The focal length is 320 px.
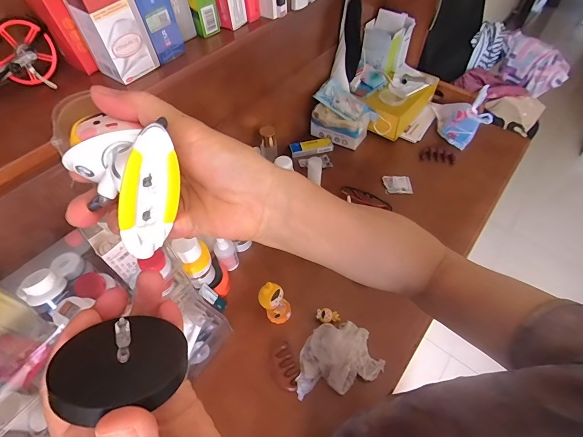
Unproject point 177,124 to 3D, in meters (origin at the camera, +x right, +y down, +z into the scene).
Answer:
(-0.065, -0.053, 0.181)

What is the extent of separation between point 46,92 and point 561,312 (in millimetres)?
560

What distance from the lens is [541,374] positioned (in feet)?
0.675

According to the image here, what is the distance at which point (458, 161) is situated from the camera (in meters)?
0.949

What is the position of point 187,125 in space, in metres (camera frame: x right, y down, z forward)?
(-0.060, -0.053, 0.183)

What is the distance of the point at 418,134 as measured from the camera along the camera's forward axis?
3.310ft

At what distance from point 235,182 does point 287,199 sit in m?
0.038

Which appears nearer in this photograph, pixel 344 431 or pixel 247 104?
pixel 344 431

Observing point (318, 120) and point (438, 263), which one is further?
point (318, 120)

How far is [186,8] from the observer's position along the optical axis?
1.375 feet

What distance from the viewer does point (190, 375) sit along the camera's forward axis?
0.610 metres

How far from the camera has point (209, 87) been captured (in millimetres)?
664

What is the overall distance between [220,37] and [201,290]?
453mm

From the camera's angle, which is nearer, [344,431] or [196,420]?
[196,420]

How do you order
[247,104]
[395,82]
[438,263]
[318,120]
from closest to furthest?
[438,263] < [247,104] < [318,120] < [395,82]

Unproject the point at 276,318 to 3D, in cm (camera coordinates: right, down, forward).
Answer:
(-3.1, 20.8, 66.6)

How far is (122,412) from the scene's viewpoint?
123mm

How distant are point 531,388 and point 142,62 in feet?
1.567

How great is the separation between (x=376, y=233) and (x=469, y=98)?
3.271 ft

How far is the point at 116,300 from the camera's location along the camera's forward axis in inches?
6.85

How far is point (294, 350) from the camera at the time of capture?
66.2 centimetres

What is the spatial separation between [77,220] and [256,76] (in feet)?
2.091

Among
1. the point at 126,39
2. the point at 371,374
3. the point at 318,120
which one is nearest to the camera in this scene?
the point at 126,39
